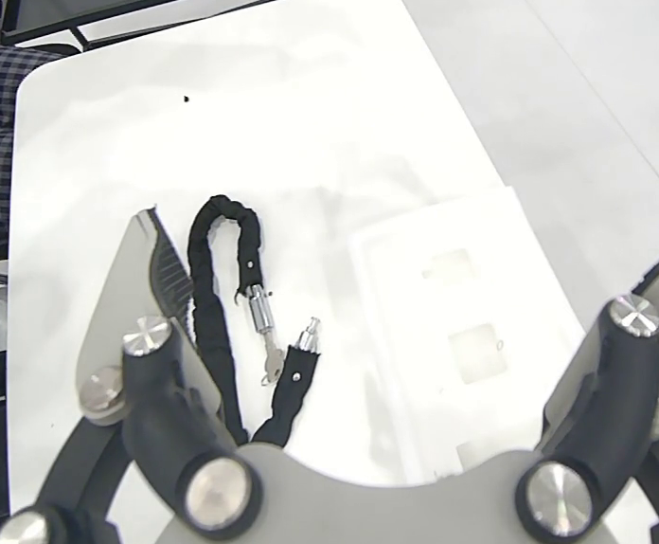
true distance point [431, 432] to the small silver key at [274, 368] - 6.8 in
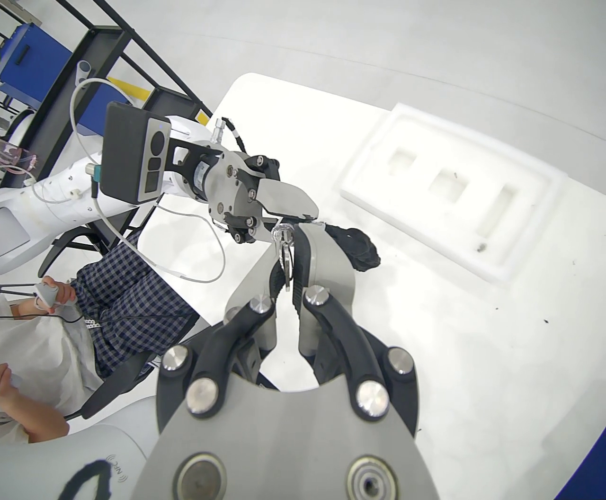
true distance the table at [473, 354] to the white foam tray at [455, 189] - 10.9 in
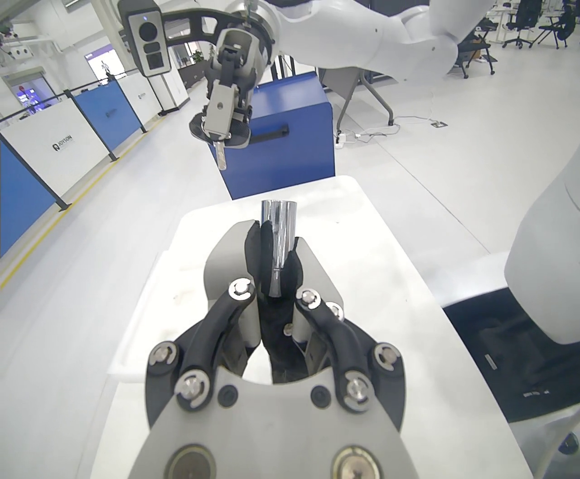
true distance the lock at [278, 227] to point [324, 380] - 2.9 in
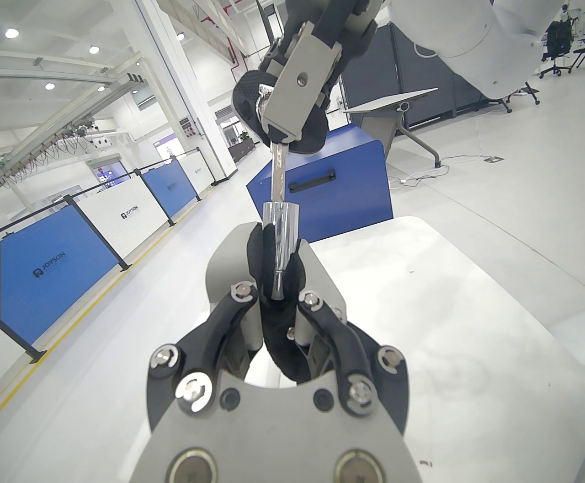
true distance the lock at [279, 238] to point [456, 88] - 187.2 in
